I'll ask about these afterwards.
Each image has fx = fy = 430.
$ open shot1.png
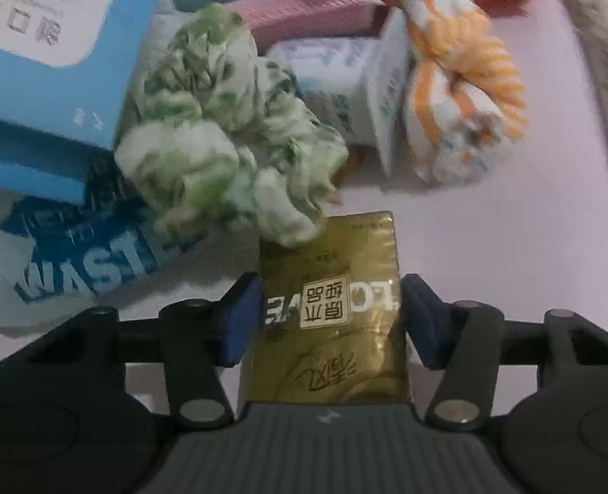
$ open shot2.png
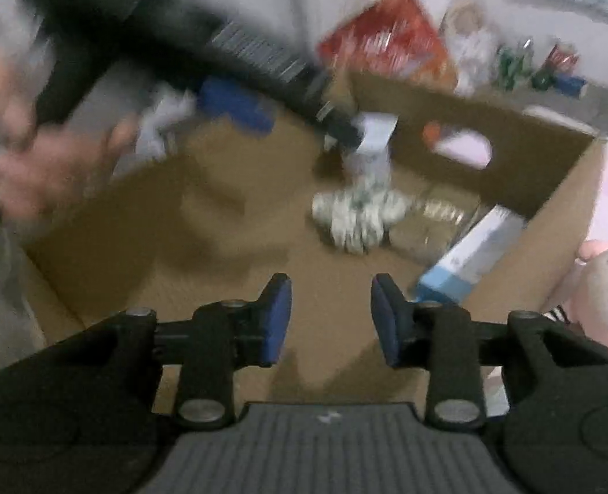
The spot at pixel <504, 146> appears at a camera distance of 30 centimeters.
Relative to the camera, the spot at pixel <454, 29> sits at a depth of 148 centimeters.
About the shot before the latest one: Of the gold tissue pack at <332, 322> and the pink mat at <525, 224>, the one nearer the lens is the gold tissue pack.
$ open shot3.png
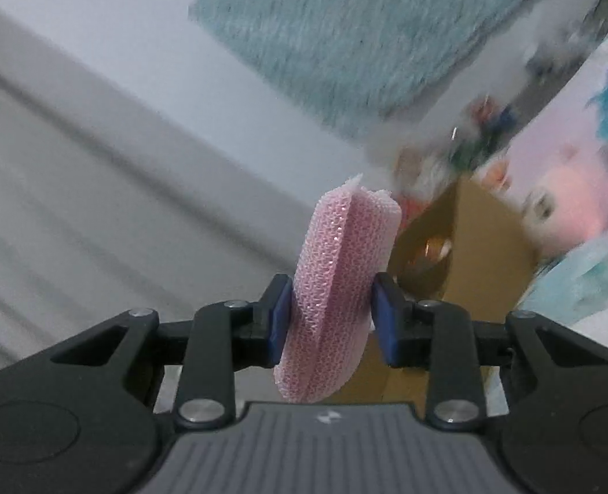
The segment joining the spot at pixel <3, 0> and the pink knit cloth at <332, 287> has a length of 253 centimeters.
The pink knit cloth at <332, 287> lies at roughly 13 centimeters from the camera.
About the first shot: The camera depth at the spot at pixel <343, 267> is 13 centimeters.
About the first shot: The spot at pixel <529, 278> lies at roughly 16 centimeters from the camera.
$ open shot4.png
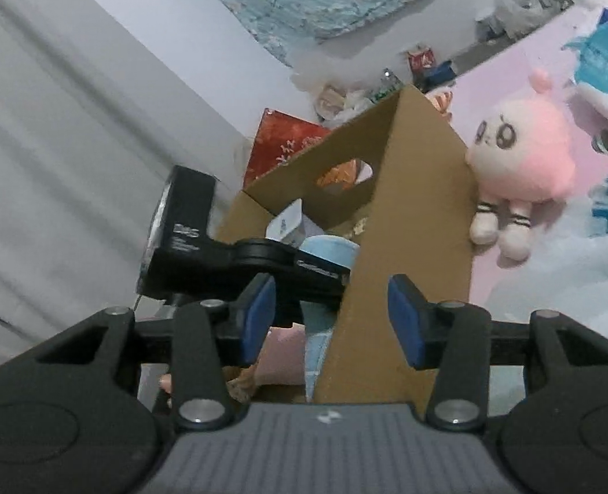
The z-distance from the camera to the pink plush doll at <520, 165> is 29 centimeters.
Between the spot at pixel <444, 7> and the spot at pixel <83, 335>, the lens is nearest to the spot at pixel <83, 335>.
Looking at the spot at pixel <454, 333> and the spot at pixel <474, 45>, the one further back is the spot at pixel <474, 45>.
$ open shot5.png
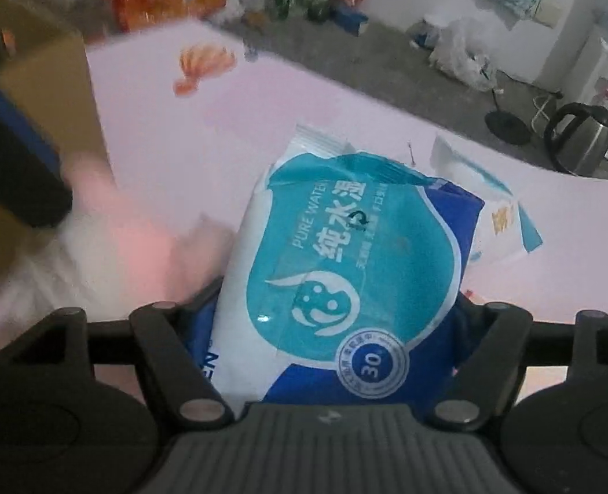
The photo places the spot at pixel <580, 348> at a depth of 7 centimeters.
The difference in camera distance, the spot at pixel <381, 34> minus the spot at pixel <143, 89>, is 106 centimeters.
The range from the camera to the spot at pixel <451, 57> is 123 centimeters.
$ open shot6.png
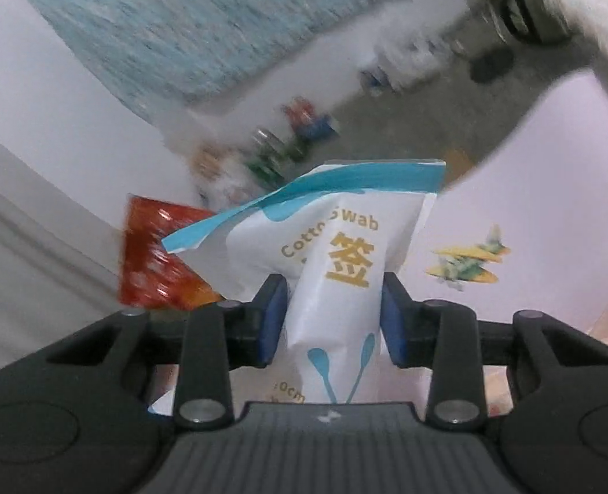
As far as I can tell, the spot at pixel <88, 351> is 8 centimeters from the camera.
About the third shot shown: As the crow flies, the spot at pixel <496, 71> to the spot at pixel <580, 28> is 42 centimeters.
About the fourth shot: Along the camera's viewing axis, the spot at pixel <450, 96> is 55 centimeters out.
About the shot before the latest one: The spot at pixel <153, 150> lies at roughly 28 centimeters from the camera.
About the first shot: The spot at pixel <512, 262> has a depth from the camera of 16 centimeters.
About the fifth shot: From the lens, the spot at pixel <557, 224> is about 27 centimeters away.
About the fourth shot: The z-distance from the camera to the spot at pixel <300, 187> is 49 centimeters.
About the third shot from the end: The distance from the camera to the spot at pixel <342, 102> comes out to 188 centimeters.
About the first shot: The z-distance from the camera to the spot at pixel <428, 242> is 18 centimeters.
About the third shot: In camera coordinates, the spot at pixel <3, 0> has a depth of 161 centimeters.
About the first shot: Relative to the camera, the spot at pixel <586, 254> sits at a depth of 16 centimeters.
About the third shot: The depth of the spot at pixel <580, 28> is 130 centimeters.
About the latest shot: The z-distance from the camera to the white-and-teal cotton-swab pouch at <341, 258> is 13 centimeters.
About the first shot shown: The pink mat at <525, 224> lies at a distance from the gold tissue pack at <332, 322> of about 10 centimeters.
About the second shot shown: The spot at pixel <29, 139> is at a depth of 18 centimeters.
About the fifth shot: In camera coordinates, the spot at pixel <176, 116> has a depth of 31 centimeters.
